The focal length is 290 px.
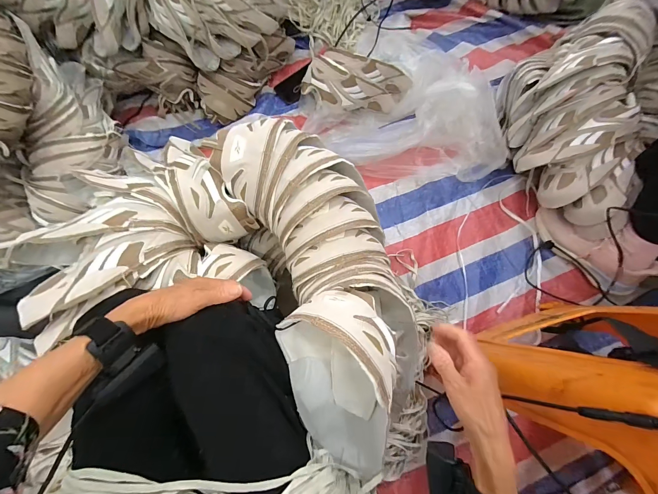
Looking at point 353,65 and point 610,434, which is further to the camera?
point 353,65

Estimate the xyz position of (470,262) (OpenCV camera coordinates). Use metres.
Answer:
(0.351, 0.037, 0.713)

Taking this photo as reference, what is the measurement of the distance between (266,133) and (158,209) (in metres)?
0.203

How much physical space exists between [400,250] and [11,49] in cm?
86.9

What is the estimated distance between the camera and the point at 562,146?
62.4cm

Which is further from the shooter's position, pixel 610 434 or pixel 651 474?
pixel 610 434

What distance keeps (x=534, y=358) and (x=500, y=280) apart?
0.348m

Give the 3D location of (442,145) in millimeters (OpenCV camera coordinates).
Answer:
(305, -273, 772)

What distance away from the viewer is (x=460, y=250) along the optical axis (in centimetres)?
72.0

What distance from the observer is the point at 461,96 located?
690mm

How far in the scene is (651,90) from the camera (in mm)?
630

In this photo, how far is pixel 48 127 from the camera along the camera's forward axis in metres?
0.589

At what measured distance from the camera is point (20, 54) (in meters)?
0.538

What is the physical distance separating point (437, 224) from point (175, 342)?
2.061ft

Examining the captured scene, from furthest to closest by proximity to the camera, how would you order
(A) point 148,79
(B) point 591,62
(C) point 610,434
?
(A) point 148,79
(B) point 591,62
(C) point 610,434

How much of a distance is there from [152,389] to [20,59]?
668 millimetres

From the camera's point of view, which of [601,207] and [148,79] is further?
[148,79]

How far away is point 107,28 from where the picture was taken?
62.1cm

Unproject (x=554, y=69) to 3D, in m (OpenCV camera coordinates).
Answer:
(0.491, -0.385, 0.625)

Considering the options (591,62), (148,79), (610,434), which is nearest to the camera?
(610,434)

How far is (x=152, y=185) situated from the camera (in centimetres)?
45.1

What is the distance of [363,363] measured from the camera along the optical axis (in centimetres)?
32.3

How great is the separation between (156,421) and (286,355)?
0.163 m
